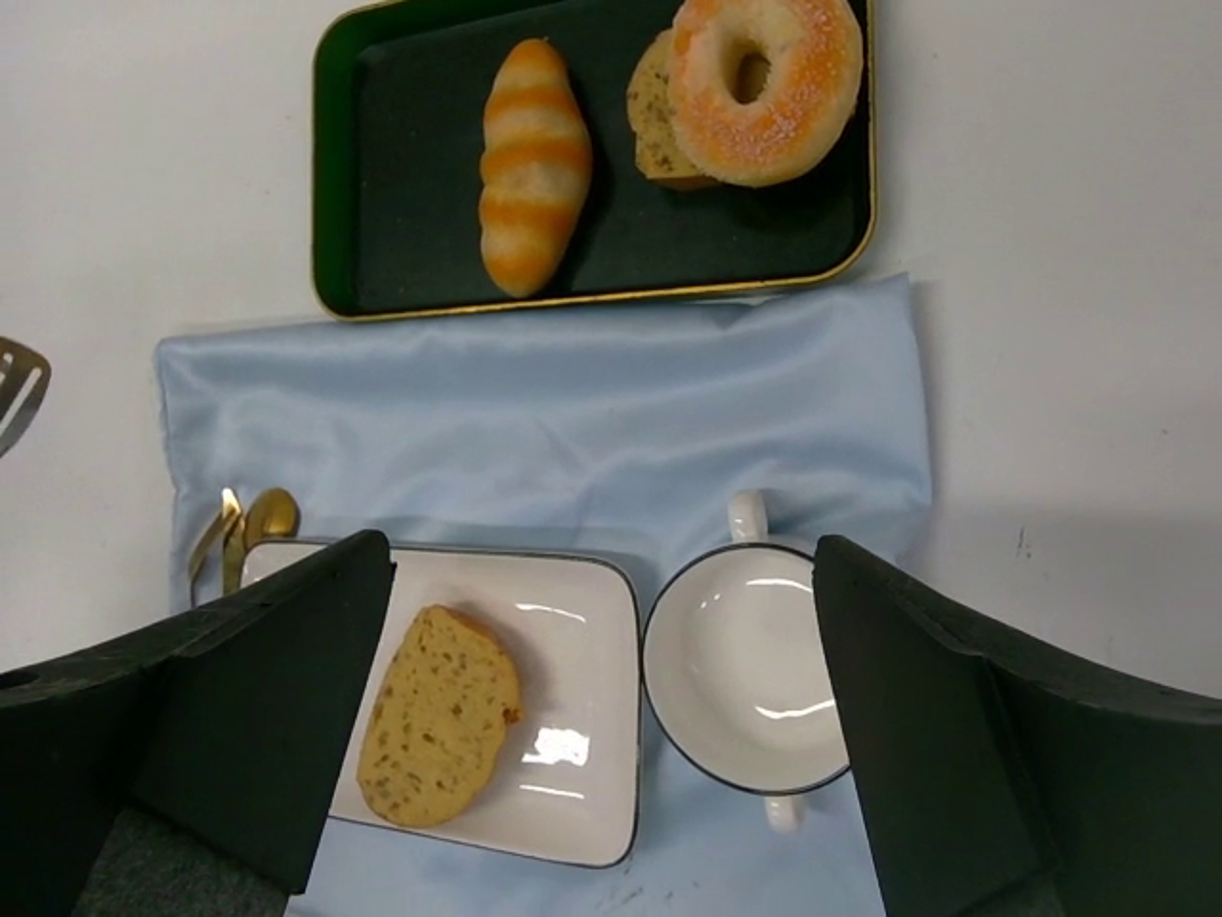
**If a gripper meant to grasp the rightmost of the orange croissant or the doughnut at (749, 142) in the image slipped onto the other one, which did it end up grasping?**
the orange croissant

**Pushing a blind up over this picture from the bottom, which disappears first: the orange croissant or the cup?**
the cup

**Were this image turned on its side counterclockwise, would the orange croissant be shown above or below the cup?**
below

**Which of the orange croissant or the cup sits with a smaller gap to the image's lower border?**
the cup

